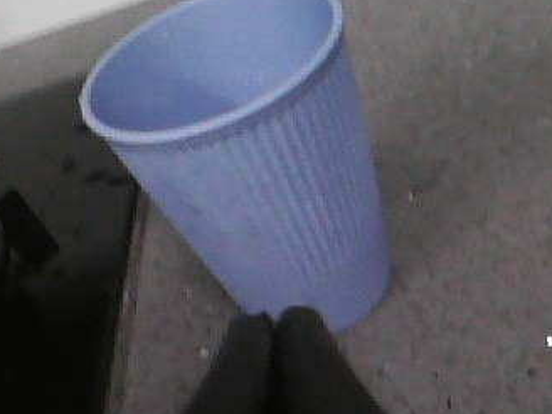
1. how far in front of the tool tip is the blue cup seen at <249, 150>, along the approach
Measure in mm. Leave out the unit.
109
